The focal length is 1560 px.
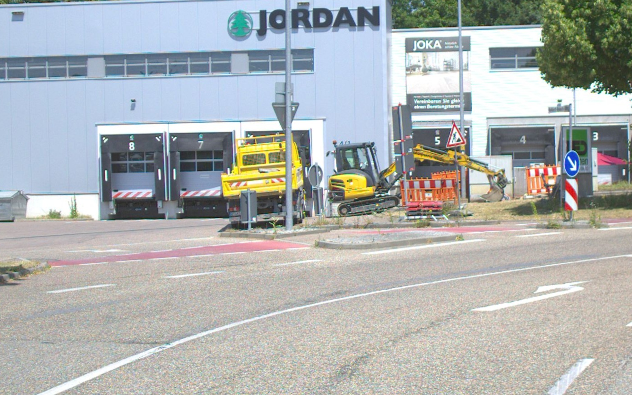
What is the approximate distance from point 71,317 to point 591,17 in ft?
95.2

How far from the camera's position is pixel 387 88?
79.5 meters

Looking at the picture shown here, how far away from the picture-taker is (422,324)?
15.8 m

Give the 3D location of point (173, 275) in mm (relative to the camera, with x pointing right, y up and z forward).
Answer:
(-2088, -1140, 22707)

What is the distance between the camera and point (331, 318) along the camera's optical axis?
1651 cm

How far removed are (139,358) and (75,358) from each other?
1.77ft

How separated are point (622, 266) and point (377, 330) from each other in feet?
32.1

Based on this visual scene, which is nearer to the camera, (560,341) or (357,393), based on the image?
(357,393)

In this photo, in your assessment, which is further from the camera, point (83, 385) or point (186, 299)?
point (186, 299)

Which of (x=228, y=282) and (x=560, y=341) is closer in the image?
(x=560, y=341)

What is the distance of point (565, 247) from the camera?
1126 inches

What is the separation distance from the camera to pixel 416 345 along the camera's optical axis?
13.9 m

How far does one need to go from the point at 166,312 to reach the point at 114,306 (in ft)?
2.91

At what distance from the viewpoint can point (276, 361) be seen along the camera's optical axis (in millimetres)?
12733

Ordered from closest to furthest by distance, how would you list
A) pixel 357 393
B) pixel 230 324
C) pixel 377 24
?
pixel 357 393 < pixel 230 324 < pixel 377 24

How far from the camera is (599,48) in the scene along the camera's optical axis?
43534mm

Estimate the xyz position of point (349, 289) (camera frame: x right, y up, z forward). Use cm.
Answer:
(44, -119, 2012)

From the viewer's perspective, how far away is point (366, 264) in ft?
82.4

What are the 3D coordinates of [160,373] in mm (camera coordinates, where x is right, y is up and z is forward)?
(-1205, -1352, 12019)

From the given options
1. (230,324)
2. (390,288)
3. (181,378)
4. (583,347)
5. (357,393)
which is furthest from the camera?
(390,288)

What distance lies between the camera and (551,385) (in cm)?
1126

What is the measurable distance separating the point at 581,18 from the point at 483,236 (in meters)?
14.1

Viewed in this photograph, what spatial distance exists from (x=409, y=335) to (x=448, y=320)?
150cm
